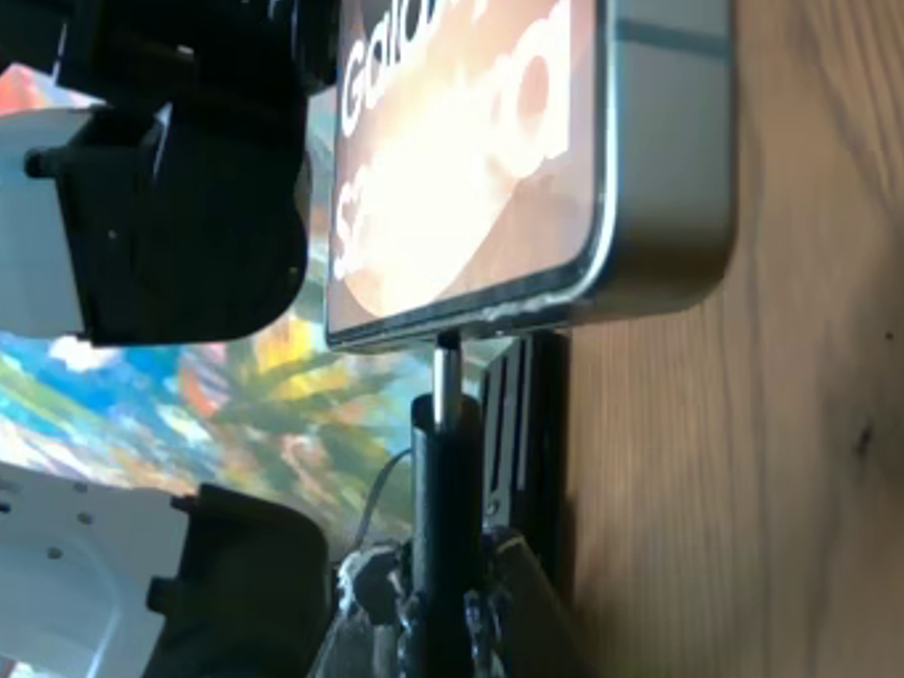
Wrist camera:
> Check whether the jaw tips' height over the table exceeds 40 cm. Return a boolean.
false
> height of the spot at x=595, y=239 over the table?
about 19 cm
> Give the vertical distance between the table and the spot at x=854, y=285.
about 0 cm
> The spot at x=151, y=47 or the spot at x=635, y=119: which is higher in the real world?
the spot at x=151, y=47
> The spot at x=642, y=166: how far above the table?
about 19 cm
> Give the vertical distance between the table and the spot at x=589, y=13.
about 20 cm
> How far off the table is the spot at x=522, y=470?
about 2 cm
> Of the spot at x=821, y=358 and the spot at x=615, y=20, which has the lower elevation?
the spot at x=821, y=358
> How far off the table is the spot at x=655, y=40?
about 19 cm
